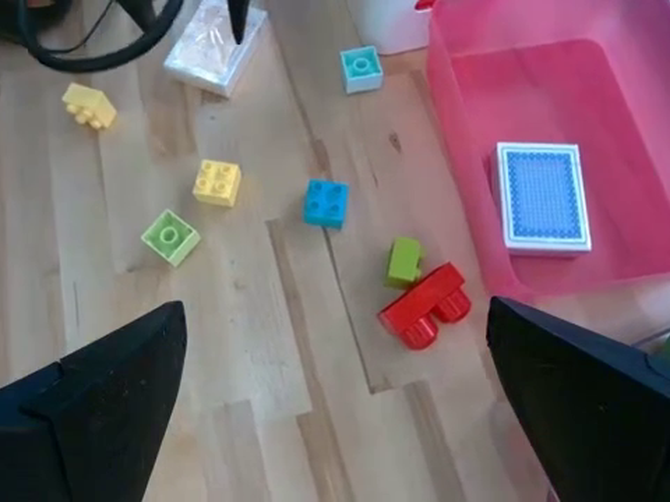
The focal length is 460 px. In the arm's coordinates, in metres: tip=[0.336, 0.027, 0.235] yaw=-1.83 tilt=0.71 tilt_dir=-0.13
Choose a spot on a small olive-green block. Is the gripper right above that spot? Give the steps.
Small olive-green block: pixel (172, 237)
Where the gripper would land: (354, 383)
Error right in the picture: about -0.141 m
Error up in the picture: about 0.112 m
Picture right, in the arm's axes = (cos(yaw), sin(yaw)) = (cos(-1.83), sin(-1.83)) = (-0.256, -0.967)
Picture up, in the arm's axes = (-sin(yaw), cos(yaw)) = (0.967, -0.256)
Move = error right * picture right + error up * picture up = -0.141 * (-0.256, -0.967) + 0.112 * (0.967, -0.256) = (0.144, 0.108) m
New position = tip + move = (0.336, 0.027) + (0.144, 0.108) = (0.480, 0.135) m
Length of the move = sqrt(0.144^2 + 0.108^2) = 0.180 m
Lined up (within 0.02 m)? 0.180 >= 0.02, so no
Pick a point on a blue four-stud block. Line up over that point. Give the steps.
Blue four-stud block: pixel (327, 193)
Where the gripper would land: (354, 383)
Error right in the picture: about -0.017 m
Error up in the picture: about 0.146 m
Picture right, in the arm's axes = (cos(yaw), sin(yaw)) = (cos(-1.83), sin(-1.83)) = (-0.256, -0.967)
Picture up, in the arm's axes = (-sin(yaw), cos(yaw)) = (0.967, -0.256)
Move = error right * picture right + error up * picture up = -0.017 * (-0.256, -0.967) + 0.146 * (0.967, -0.256) = (0.146, -0.021) m
New position = tip + move = (0.336, 0.027) + (0.146, -0.021) = (0.482, 0.006) m
Length of the move = sqrt(0.146^2 + (-0.021)^2) = 0.148 m
Lined up before moving (within 0.02 m)? 0.148 >= 0.02, so no
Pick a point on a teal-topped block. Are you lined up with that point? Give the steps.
Teal-topped block: pixel (360, 63)
Where the gripper would land: (354, 383)
Error right in the picture: about 0.015 m
Error up in the picture: about 0.272 m
Picture right, in the arm's axes = (cos(yaw), sin(yaw)) = (cos(-1.83), sin(-1.83)) = (-0.256, -0.967)
Picture up, in the arm's axes = (-sin(yaw), cos(yaw)) = (0.967, -0.256)
Move = error right * picture right + error up * picture up = 0.015 * (-0.256, -0.967) + 0.272 * (0.967, -0.256) = (0.259, -0.084) m
New position = tip + move = (0.336, 0.027) + (0.259, -0.084) = (0.595, -0.057) m
Length of the move = sqrt(0.259^2 + (-0.084)^2) = 0.272 m
Lined up (within 0.02 m)? 0.272 >= 0.02, so no
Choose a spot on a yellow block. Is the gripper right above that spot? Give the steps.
Yellow block: pixel (88, 105)
Where the gripper would land: (354, 383)
Error right in the picture: about -0.222 m
Error up in the picture: about 0.229 m
Picture right, in the arm's axes = (cos(yaw), sin(yaw)) = (cos(-1.83), sin(-1.83)) = (-0.256, -0.967)
Picture up, in the arm's axes = (-sin(yaw), cos(yaw)) = (0.967, -0.256)
Move = error right * picture right + error up * picture up = -0.222 * (-0.256, -0.967) + 0.229 * (0.967, -0.256) = (0.278, 0.156) m
New position = tip + move = (0.336, 0.027) + (0.278, 0.156) = (0.614, 0.183) m
Length of the move = sqrt(0.278^2 + 0.156^2) = 0.319 m
Lined up (within 0.02 m)? 0.319 >= 0.02, so no
